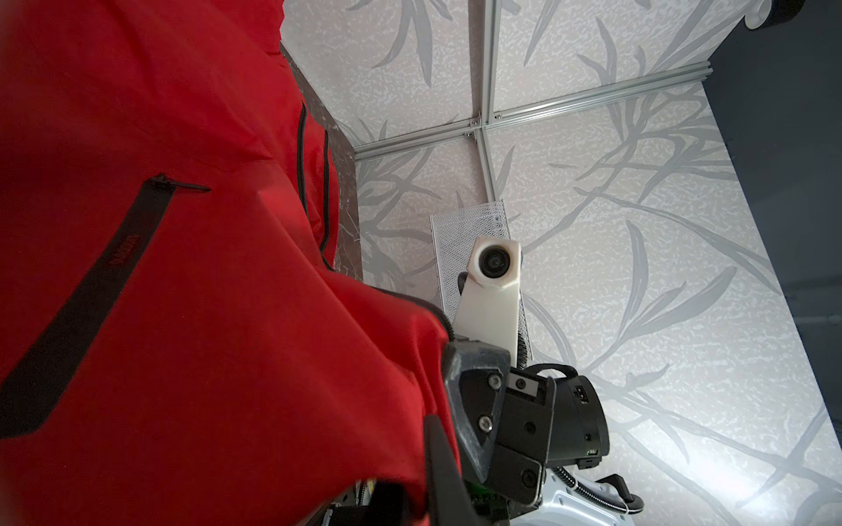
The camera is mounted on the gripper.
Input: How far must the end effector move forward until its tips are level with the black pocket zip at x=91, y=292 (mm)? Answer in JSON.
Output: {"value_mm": 68}
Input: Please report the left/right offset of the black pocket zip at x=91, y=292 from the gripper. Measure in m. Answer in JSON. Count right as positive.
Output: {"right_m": -0.164}
